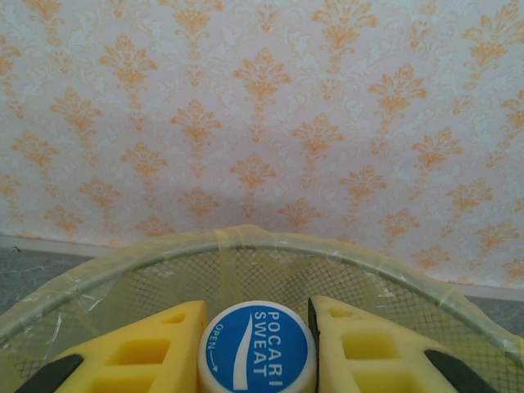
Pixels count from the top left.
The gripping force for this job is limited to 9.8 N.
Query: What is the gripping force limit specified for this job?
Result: The gripping force limit is 9.8 N.
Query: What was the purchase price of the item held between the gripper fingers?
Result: The photo cannot show its price.
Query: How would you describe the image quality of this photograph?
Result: The image is somewhat soft and grainy, although the larger lettering remains legible.
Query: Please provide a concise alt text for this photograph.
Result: Yellow gripper fingers hold an item with a round blue and white Pocari Sweat top above a lined mesh bin, with patterned wallpaper behind.
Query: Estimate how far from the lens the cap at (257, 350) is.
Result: 7.3 centimetres
